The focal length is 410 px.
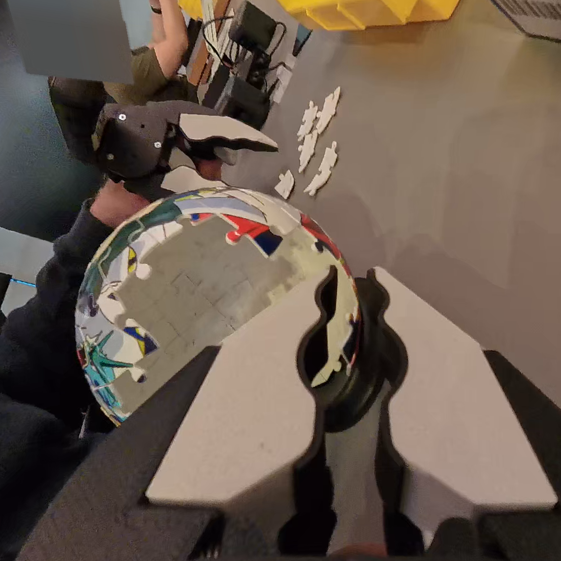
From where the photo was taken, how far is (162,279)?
0.155 metres

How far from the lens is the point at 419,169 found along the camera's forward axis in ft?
0.732

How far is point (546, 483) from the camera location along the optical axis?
5.7 centimetres

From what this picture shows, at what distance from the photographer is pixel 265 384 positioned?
0.085 meters

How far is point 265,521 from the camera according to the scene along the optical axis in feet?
0.220

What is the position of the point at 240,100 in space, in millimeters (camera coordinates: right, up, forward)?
(-44, 241, 595)

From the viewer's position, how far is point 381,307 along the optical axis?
114mm

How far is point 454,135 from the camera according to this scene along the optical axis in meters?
0.205

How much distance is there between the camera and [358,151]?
29.6 centimetres

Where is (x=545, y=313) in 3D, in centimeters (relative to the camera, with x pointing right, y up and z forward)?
(9.4, -1.2, 12.9)

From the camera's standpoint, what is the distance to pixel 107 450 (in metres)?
0.075
